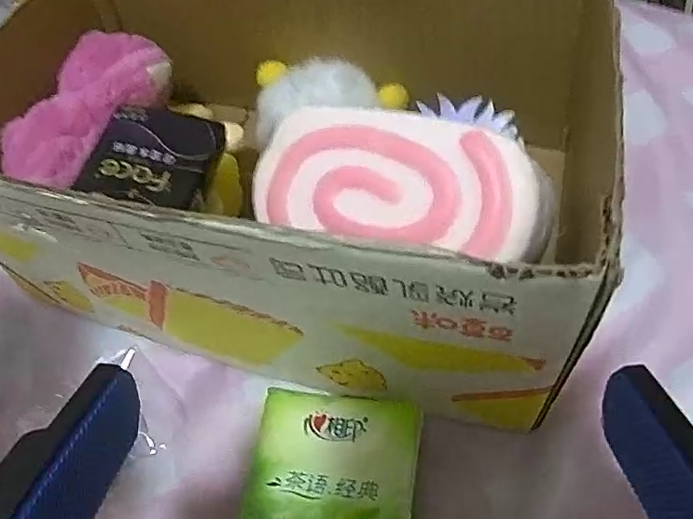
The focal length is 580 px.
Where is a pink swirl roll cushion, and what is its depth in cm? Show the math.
Pixel: (384, 196)
Opposite edges: (259, 158), (552, 201)
Span in pixels = √((552 - 259)² + (201 - 158)²) = 296 px
Physical span ≈ 8.0 cm
Distance from the camera = focal length · physical span / span in pixels = 580 · 8.0 / 296 = 15.7 cm
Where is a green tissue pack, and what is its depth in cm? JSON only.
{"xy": [328, 512], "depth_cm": 15.6}
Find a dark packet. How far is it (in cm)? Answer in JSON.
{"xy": [151, 172], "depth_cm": 19.4}
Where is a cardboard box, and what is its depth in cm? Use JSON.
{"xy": [338, 317], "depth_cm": 14.8}
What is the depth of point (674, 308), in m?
0.211
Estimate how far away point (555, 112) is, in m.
0.249
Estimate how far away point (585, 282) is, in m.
0.109
